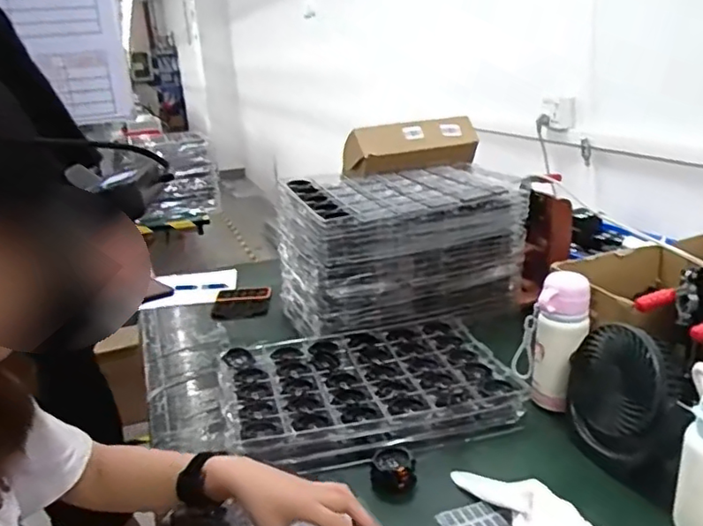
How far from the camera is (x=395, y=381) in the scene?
970 mm

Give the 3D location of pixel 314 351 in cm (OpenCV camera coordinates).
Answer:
(-6.5, 15.6, 107.9)

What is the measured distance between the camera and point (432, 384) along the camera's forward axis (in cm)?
95.2

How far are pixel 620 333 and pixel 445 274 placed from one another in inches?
17.01

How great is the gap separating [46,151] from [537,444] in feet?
2.402

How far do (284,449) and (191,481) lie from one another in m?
0.172

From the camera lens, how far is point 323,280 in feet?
3.657

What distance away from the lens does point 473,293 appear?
1236 millimetres

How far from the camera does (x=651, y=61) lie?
1498 mm

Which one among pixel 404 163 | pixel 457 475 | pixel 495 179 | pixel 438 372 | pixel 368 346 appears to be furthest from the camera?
pixel 404 163

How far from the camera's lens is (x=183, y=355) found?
1236 millimetres

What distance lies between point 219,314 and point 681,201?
1.180m

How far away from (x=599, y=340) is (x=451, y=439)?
0.248 m

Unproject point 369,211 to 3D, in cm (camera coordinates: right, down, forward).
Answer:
(3.3, -9.5, 112.5)

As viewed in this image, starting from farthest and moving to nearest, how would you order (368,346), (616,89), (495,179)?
(616,89)
(495,179)
(368,346)

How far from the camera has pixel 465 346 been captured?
1068 mm

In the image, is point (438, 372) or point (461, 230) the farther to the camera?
point (461, 230)

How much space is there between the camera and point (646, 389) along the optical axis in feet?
2.450

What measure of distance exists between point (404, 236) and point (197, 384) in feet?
1.542

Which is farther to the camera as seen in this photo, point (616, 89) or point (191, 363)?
point (616, 89)

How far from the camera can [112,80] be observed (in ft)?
7.414

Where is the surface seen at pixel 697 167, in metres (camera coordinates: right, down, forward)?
(0.856, -0.237, 1.515)
